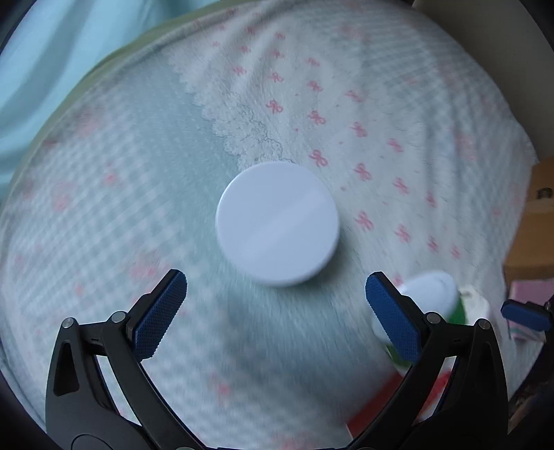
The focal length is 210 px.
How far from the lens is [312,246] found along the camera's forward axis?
11.3 centimetres

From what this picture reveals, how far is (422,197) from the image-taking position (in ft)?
0.515

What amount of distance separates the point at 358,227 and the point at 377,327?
0.084 m

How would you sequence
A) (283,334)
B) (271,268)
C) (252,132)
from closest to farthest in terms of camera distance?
(271,268)
(283,334)
(252,132)

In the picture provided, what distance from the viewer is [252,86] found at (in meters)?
0.172

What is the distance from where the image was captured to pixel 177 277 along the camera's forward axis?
102mm

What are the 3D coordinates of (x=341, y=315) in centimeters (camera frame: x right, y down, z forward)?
(4.7, 7.6, 14.0)

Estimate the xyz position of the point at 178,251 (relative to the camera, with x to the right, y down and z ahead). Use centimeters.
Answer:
(-7.3, 2.9, 14.4)

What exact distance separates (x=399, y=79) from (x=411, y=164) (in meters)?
0.116

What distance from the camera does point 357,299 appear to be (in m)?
0.142

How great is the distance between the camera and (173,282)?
97mm

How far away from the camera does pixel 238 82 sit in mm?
172

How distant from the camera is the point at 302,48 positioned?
18.5 centimetres

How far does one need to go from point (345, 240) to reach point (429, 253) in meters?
0.085

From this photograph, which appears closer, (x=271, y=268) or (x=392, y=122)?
(x=271, y=268)

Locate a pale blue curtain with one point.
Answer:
(52,52)

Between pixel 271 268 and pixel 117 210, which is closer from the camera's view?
pixel 271 268

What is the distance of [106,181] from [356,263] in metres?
0.228

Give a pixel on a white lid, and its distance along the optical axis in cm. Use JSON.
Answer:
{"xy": [277, 223], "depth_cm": 11.3}

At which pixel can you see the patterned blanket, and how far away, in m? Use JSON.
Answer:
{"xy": [121, 207], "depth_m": 0.147}
